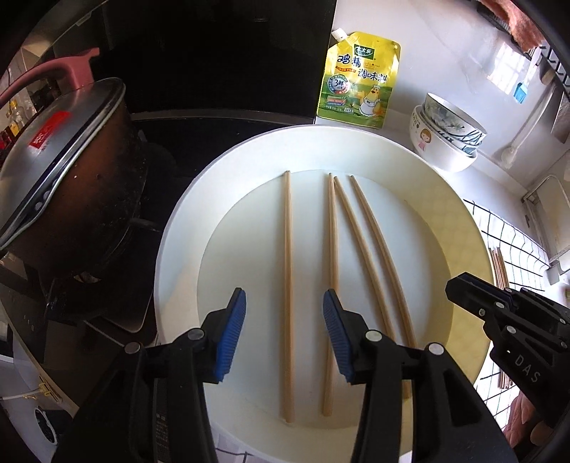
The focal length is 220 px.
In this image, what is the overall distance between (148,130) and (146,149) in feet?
0.536

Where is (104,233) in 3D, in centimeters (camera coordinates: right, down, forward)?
(-14.3, -0.5, 12.9)

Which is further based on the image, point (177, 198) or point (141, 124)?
point (141, 124)

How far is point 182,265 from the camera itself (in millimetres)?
149

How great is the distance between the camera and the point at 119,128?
0.114 metres

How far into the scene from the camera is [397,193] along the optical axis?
23.3 cm

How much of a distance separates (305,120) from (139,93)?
32.9 centimetres

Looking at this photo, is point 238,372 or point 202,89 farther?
point 202,89

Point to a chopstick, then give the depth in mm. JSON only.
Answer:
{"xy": [287, 285], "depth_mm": 180}

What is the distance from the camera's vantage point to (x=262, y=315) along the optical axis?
0.550 ft

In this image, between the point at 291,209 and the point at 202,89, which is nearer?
the point at 291,209

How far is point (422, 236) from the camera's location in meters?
0.214

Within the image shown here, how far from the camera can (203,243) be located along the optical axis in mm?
182

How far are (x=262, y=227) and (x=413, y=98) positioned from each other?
0.370m

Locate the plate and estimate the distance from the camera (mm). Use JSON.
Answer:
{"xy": [178, 249], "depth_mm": 144}

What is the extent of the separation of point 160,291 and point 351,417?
6.92 inches

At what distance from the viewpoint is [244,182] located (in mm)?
204

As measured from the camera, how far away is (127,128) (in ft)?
0.424

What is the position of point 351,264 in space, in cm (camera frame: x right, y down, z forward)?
(6.1, 2.3, 19.3)
